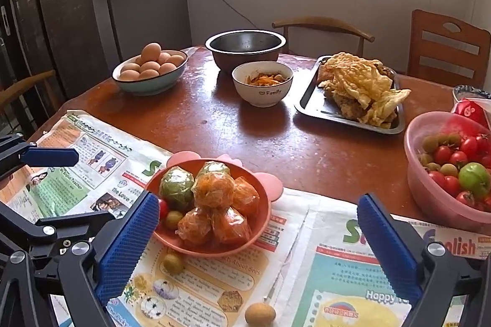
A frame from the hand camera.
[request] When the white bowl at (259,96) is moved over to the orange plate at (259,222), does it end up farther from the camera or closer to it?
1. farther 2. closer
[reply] 2.
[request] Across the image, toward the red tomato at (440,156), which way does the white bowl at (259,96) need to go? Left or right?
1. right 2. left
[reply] 1.
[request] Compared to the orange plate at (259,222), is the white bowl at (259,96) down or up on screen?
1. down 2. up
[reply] 2.
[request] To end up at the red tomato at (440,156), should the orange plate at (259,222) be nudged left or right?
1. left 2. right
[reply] 2.
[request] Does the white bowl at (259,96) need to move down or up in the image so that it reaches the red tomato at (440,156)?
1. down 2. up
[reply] 1.
